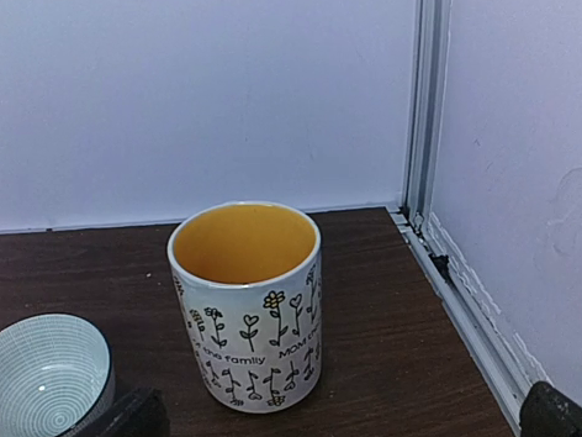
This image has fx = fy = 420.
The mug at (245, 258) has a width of 7.9 centimetres.
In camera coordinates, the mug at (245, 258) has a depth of 27.6 centimetres.
